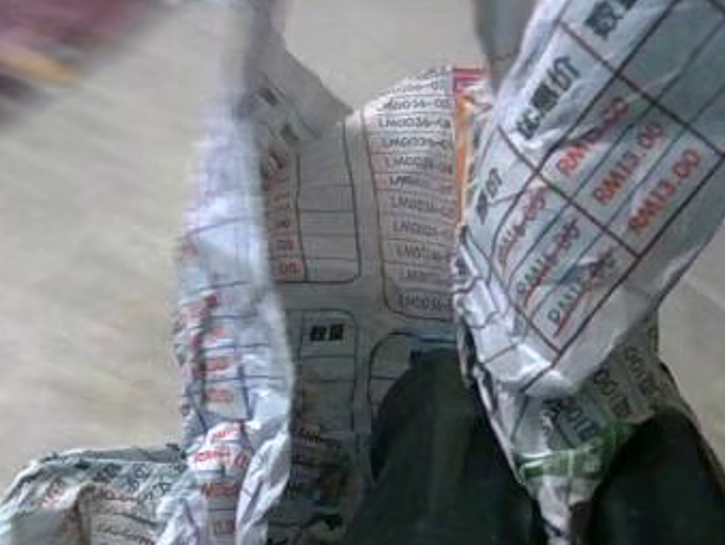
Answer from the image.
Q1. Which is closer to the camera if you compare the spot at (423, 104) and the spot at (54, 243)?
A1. spot at (423, 104)

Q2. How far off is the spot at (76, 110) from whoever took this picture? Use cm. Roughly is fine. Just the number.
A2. 99

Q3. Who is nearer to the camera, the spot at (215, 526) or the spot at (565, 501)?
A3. spot at (565, 501)

